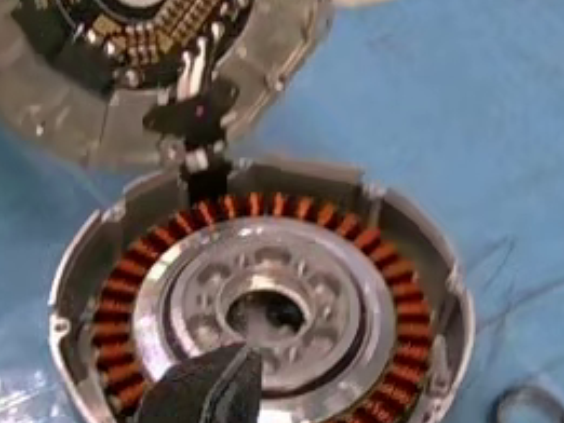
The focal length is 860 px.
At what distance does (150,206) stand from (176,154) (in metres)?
0.014

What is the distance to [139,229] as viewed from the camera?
20.8 centimetres

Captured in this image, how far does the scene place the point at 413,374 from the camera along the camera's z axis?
185mm

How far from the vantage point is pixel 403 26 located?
0.313 metres

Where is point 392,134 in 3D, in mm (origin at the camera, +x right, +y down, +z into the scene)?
(35, -24, 270)

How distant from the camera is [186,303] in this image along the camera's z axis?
187mm

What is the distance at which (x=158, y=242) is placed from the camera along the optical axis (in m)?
0.198

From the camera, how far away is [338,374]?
18.2 centimetres

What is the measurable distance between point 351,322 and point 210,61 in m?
0.069

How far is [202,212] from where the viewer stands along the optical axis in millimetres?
203

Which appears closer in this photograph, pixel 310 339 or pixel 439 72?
pixel 310 339

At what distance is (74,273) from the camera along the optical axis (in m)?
0.195

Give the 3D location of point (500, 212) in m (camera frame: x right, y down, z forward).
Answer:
(0.064, 0.000, 0.249)

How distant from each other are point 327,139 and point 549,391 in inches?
4.06

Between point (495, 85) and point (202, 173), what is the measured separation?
128 millimetres

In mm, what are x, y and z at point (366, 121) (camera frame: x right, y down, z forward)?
(27, -28, 274)

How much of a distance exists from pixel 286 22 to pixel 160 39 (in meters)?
0.029

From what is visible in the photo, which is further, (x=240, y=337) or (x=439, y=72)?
(x=439, y=72)

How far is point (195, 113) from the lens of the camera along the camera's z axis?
20.5 centimetres
